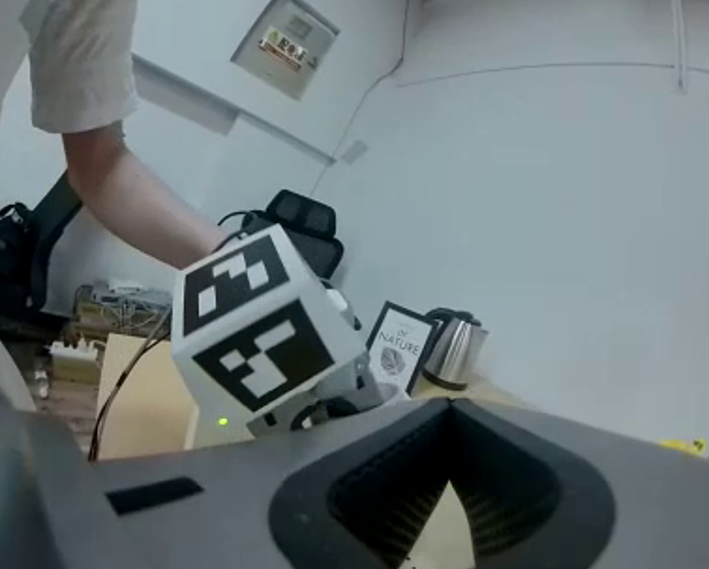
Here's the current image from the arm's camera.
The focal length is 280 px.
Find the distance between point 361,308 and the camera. It's about 144.2 cm away.
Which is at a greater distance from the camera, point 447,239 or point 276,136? point 276,136
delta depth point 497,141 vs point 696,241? The gap is 56.1 cm.
